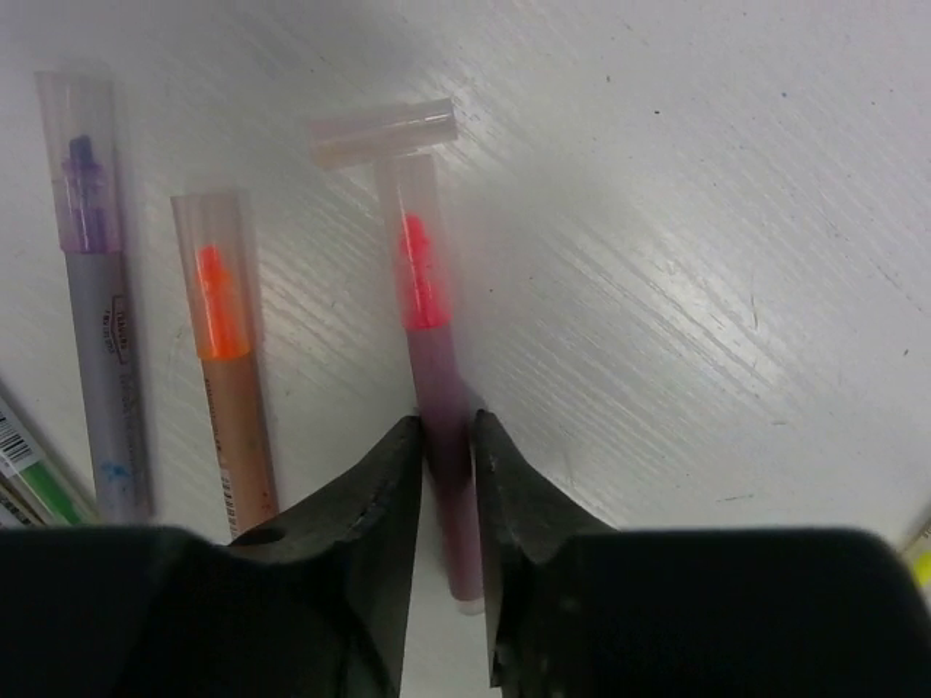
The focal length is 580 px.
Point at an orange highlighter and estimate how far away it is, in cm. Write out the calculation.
Location: (208, 224)
Edges: (202, 367), (254, 358)
Span in pixels = sqrt((254 - 202)^2 + (367 - 358)^2) = 53 px
Real span ≈ 1.2 cm
Distance from the camera = focal length * real span / span in pixels = 580 * 1.2 / 53 = 13.1 cm
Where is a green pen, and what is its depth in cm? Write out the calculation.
Location: (26, 468)
Edges: (13, 487), (48, 459)
Span in pixels = sqrt((48 - 13)^2 + (487 - 459)^2) = 45 px
Real span ≈ 1.2 cm
Distance from the camera = focal length * real span / span in pixels = 580 * 1.2 / 45 = 15.5 cm
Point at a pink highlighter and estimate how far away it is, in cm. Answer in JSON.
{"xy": [386, 137], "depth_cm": 13.1}
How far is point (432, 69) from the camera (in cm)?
12.8
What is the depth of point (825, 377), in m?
0.144
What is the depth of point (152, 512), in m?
0.156
